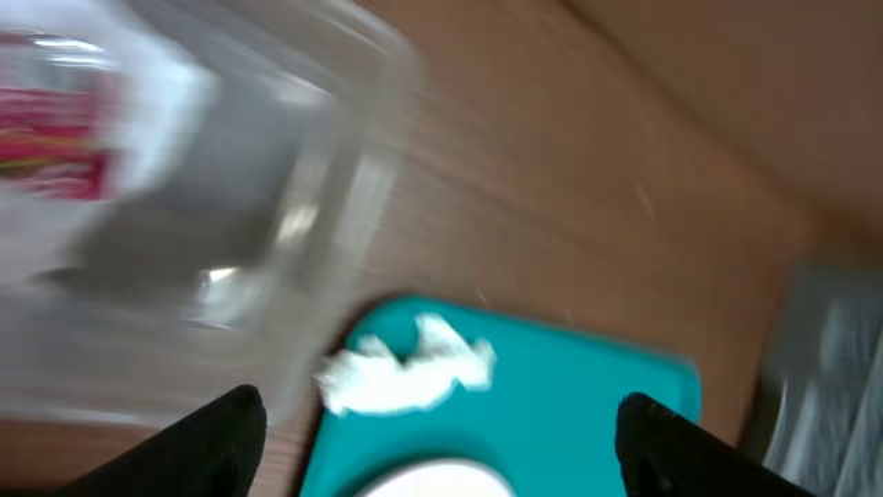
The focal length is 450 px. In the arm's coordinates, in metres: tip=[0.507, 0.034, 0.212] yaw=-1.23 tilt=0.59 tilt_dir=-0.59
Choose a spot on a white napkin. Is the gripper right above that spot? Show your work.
White napkin: at (369, 385)
Where the gripper would land: (282, 266)
Offset right in the image ≈ 0.048 m
Offset up in the image ≈ -0.077 m
Image right, in the arm's axes = (cos(yaw), sin(yaw)) = (cos(-1.23), sin(-1.23)) = (0.334, -0.942)
Image up, in the arm's axes = (-sin(yaw), cos(yaw)) = (0.942, 0.334)
Move = offset right × image right + offset up × image up = 0.048 × (0.334, -0.942) + (-0.077) × (0.942, 0.334) = (-0.057, -0.071) m
Goal = tip + move = (0.507, 0.034) + (-0.057, -0.071) = (0.450, -0.037) m
Distance to move = √((-0.057)² + (-0.071)²) = 0.091 m
Lined up (within 0.02 m)? 0.091 ≥ 0.02, so no
